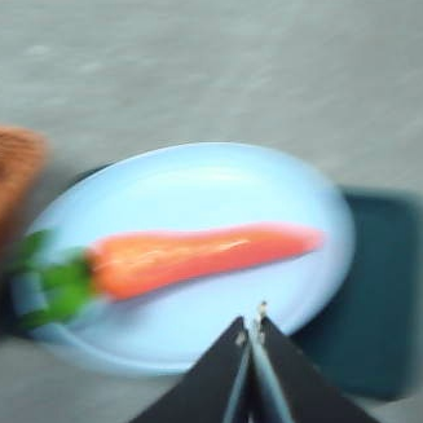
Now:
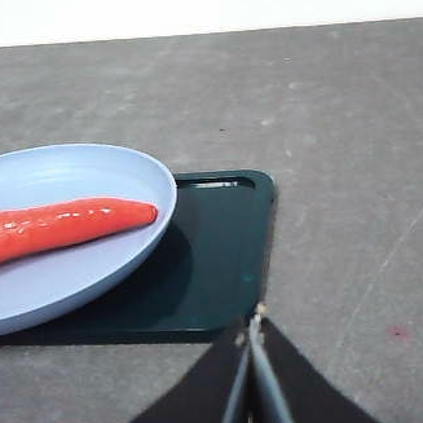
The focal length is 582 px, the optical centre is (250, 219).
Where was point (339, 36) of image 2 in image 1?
out of view
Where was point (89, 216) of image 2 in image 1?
[257, 244]
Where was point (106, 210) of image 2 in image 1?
[273, 237]
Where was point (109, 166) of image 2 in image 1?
[270, 176]
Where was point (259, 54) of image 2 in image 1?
[401, 23]
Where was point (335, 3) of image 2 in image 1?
out of view
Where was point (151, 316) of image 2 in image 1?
[327, 362]
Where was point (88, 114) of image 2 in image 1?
[227, 85]
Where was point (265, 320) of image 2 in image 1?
on the gripper
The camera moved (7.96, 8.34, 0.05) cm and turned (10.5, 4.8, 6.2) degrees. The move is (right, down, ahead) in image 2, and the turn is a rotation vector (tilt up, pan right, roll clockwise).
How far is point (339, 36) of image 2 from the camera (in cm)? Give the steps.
In image 1: out of view, so can't triangulate
Estimated depth ≈ 68.5 cm
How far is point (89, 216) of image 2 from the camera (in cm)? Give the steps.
In image 1: (257, 244)
Lens distortion: small
With the camera's turn undone = (257, 244) rotated by (-10.5, -4.8, -6.2) degrees = (216, 355)
Parallax in y = 355 - 216 = 139 px
Pixels from centre = 355 - 219 = 136 px
Depth = (focal length · move down - pixels from centre · move ahead) / parallax = (582 · 8.34 - 136 · 0.05) / 139 = (4853.88 - 6.8) / 139 = 4847.08 / 139 = 34.9 cm
